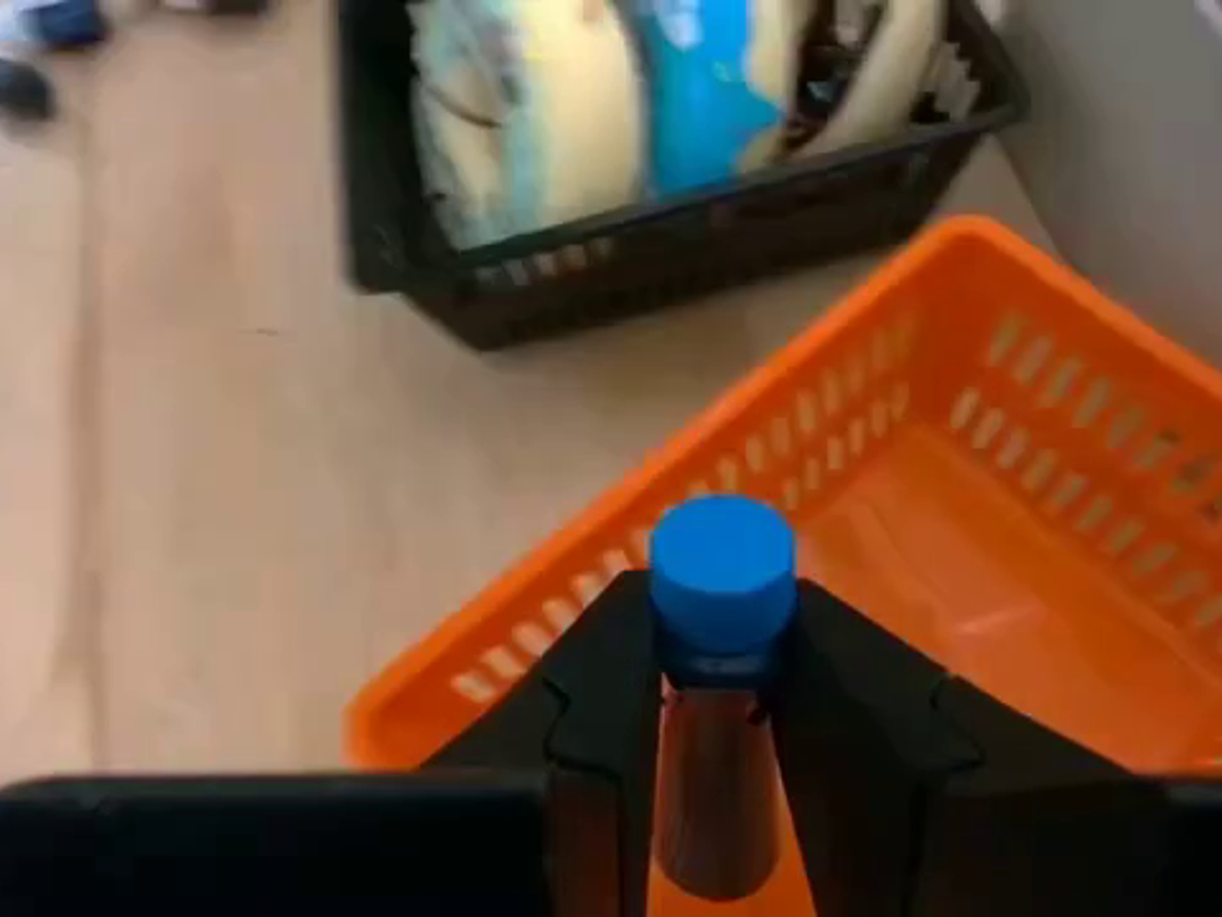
Need to know the nearer one: the orange basket or the blue cap. Tell me briefly. Closer: the blue cap
What does the blue cap measure across? Answer in a sentence. That'd be about 0.015m.
